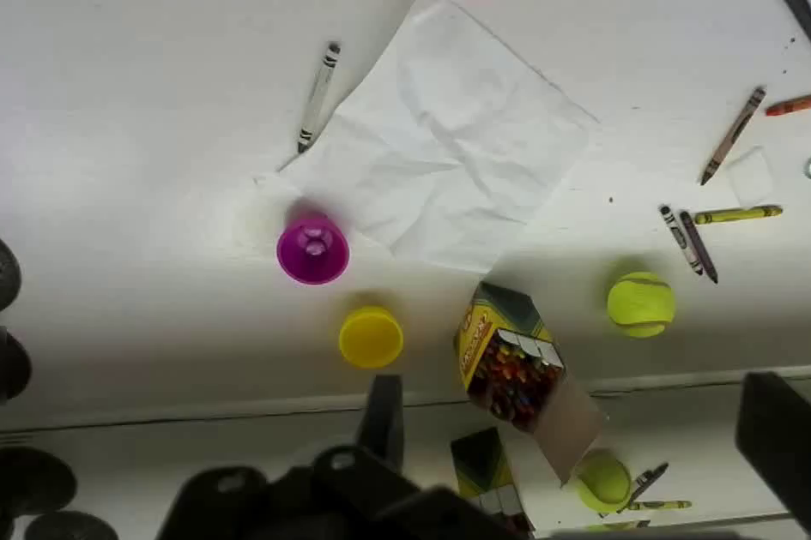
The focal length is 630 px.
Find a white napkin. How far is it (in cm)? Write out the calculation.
Position in the image: (434, 165)
Edge pixels: (371, 238), (519, 59)
Apparent size = √((519 - 371)² + (238 - 59)²) = 232 px
Physical size ≈ 19.8 cm
Depth = focal length × physical size / apparent size = 630 × 19.8 / 232 = 53.8 cm
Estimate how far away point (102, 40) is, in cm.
46.4
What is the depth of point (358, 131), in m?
0.52
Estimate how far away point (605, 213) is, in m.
0.59
